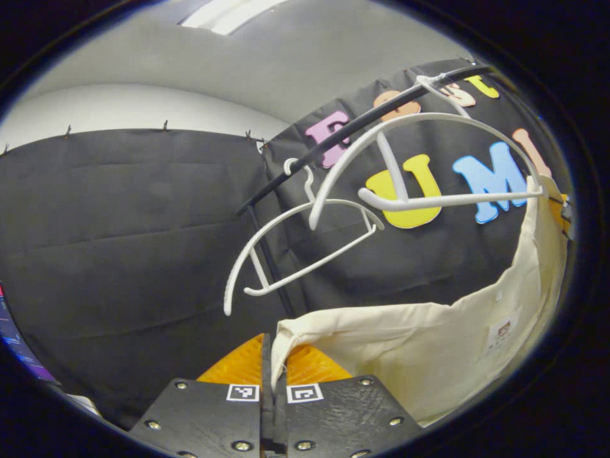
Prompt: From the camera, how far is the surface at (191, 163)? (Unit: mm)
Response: Roughly 887 millimeters.

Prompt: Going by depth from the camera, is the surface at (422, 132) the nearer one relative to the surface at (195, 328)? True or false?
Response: False

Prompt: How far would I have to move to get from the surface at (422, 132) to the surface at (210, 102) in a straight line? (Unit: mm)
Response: 2176 millimeters or so.

